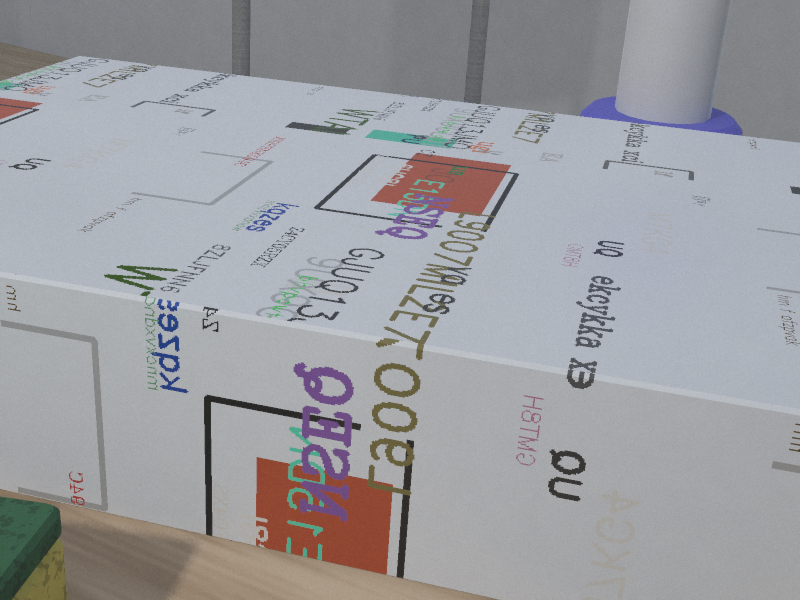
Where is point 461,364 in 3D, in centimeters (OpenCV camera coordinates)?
(1.1, 1.1, 18.5)

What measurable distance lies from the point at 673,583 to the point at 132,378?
0.110 metres

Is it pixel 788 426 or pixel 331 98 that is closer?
pixel 788 426

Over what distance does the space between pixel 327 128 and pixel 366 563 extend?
154 mm

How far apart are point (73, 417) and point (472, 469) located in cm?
8.3

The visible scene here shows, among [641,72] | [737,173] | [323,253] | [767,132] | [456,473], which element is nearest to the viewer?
[456,473]

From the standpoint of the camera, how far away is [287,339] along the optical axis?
0.632 feet

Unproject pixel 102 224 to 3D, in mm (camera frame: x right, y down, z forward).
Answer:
(-66, -17, 232)

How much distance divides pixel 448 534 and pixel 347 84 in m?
3.242

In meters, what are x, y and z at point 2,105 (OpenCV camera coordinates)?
(-0.122, -0.060, 0.321)

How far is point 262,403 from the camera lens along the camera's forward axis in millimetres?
199

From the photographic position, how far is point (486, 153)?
30.5 cm

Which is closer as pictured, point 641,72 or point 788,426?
point 788,426

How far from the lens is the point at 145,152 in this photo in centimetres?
28.4

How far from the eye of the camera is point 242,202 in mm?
251

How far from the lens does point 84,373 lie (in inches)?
8.18

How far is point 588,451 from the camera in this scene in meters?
0.185

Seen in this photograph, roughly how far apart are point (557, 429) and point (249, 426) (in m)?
0.060

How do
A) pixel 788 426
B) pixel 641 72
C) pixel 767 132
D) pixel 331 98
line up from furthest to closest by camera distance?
1. pixel 767 132
2. pixel 641 72
3. pixel 331 98
4. pixel 788 426

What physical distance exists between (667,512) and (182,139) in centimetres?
17.8

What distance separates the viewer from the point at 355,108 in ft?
1.133

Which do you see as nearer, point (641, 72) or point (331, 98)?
point (331, 98)

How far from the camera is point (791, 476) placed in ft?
0.581
